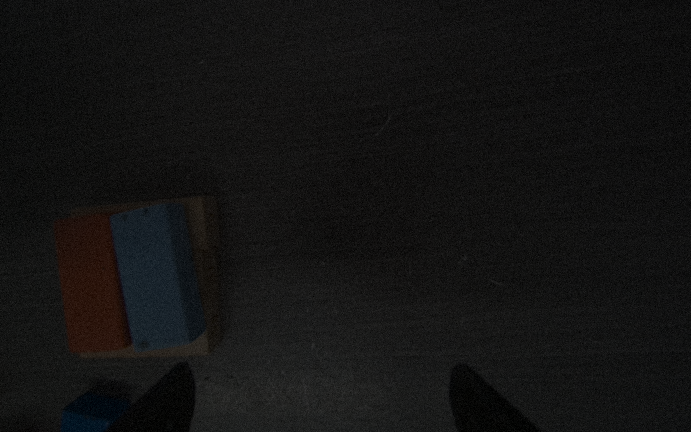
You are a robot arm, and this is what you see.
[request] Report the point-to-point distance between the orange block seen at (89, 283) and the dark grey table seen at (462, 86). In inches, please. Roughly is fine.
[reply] 8 inches
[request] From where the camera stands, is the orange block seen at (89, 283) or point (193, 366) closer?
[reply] the orange block seen at (89, 283)
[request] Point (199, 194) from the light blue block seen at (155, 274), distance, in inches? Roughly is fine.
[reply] 2 inches
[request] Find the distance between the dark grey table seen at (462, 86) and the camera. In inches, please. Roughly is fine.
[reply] 5 inches
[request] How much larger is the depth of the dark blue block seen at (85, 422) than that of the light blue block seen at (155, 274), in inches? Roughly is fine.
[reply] 1 inch
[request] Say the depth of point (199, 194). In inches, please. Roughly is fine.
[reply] 6 inches
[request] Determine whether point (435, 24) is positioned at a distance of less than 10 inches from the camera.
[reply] yep
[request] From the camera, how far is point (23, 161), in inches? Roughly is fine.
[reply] 6 inches
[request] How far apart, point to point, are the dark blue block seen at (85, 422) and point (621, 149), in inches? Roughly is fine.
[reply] 12 inches
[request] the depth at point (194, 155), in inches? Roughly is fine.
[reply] 6 inches
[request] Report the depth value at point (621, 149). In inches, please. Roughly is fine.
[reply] 5 inches
